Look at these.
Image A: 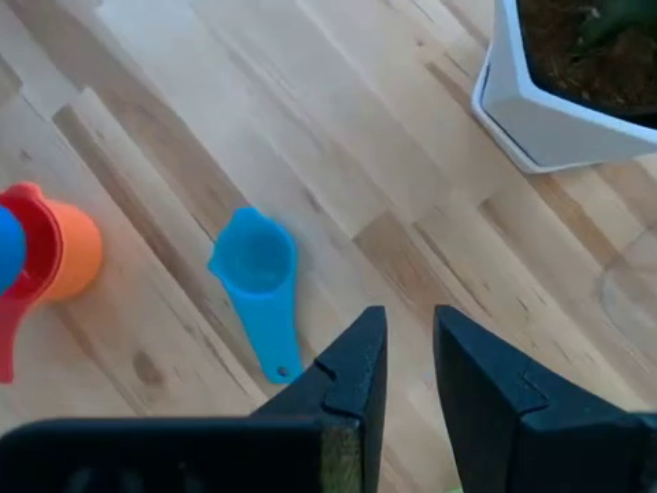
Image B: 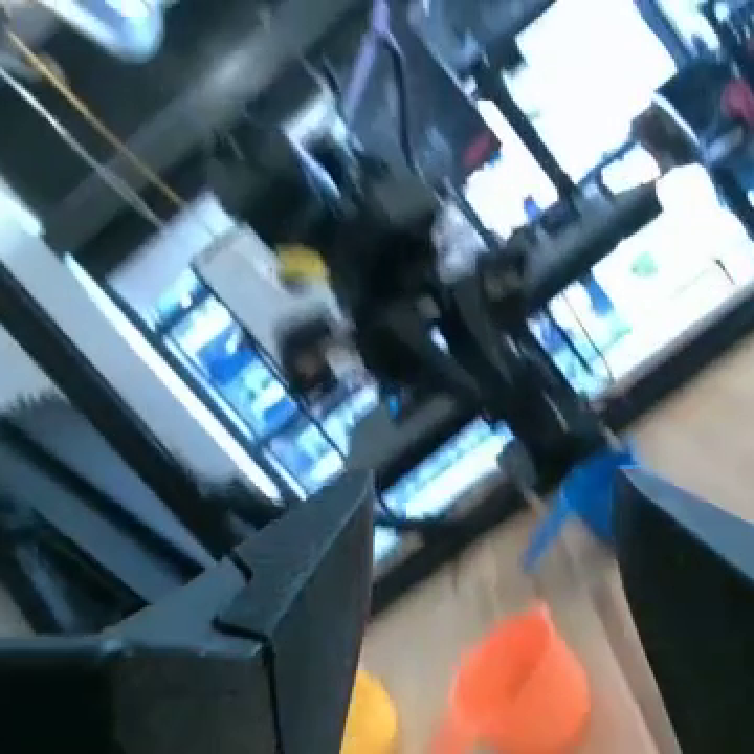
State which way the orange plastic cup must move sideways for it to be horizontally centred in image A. Right
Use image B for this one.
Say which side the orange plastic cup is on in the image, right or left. Right
